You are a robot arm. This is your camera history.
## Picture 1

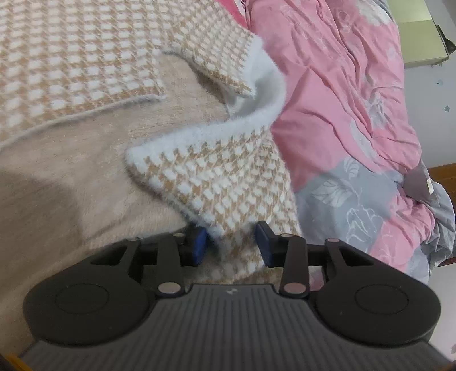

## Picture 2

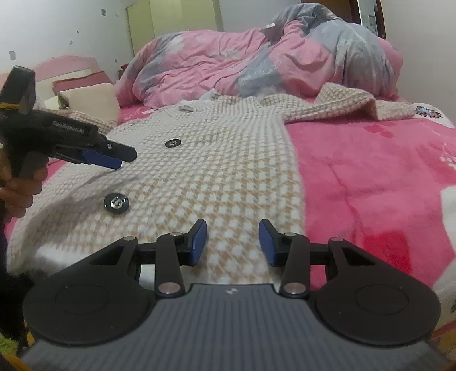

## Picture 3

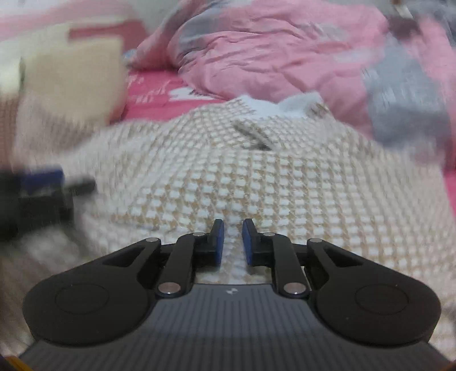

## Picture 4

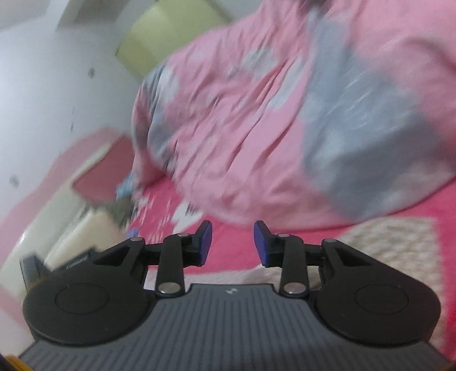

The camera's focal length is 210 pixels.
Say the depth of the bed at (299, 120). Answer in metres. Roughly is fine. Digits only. 0.32
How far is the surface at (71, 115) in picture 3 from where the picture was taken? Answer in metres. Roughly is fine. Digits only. 0.26
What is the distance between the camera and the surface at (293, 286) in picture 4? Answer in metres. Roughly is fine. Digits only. 0.06
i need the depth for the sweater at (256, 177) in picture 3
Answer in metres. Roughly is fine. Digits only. 0.19
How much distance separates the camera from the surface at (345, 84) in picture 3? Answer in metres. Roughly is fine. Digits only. 0.27
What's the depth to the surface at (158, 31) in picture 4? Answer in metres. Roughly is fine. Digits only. 1.67
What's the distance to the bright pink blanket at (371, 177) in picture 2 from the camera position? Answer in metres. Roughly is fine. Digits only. 0.20
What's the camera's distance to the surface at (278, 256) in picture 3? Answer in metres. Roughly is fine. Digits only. 0.08
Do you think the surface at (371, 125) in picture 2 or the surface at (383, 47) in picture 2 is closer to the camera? surface at (371, 125) in picture 2
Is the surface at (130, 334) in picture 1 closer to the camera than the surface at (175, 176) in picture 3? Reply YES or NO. YES
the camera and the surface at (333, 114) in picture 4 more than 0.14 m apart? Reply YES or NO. YES
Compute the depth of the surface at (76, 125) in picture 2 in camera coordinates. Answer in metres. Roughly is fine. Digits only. 0.16
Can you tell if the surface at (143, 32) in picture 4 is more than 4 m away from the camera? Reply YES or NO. NO
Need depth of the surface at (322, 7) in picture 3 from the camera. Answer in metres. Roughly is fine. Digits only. 0.46
